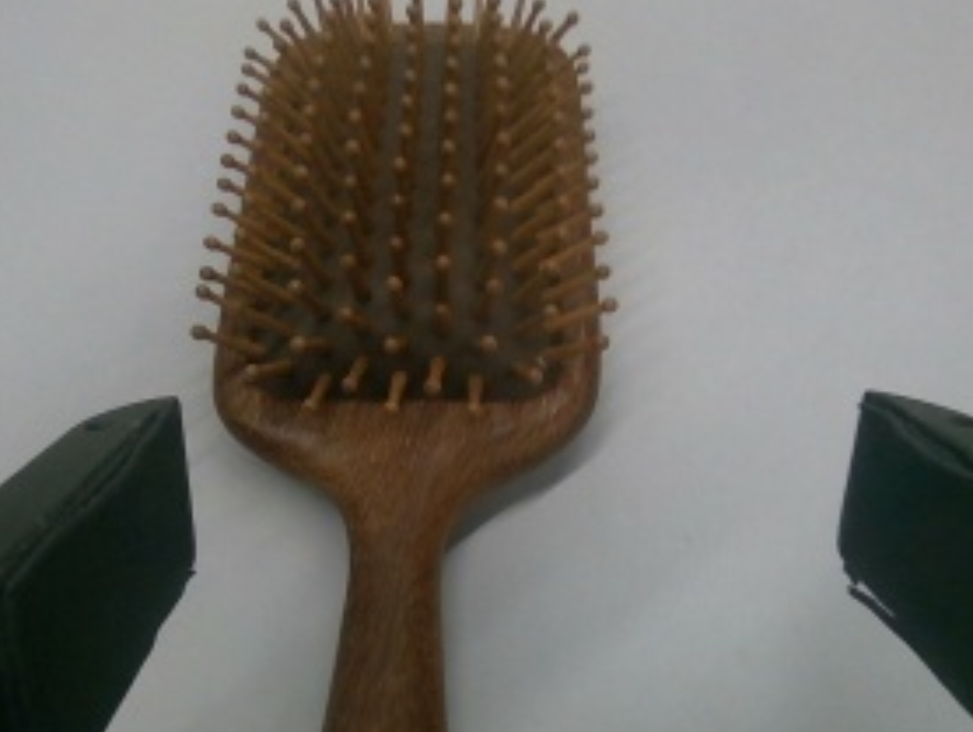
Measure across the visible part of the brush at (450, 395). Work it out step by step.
Physical size ≈ 7.7 cm
Endpoints: (214, 375), (591, 408)
Apparent size = sqrt((591 - 214)^2 + (408 - 375)^2) = 378 px
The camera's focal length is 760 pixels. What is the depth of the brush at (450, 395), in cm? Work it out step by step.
Distance from the camera = focal length * physical size / apparent size = 760 * 7.7 / 378 = 15.5 cm
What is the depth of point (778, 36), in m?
0.221
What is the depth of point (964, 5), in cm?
22.4
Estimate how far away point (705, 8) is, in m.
0.228
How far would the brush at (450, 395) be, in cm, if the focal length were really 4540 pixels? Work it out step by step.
Distance from the camera = focal length * physical size / apparent size = 4540 * 7.7 / 378 = 92.5 cm
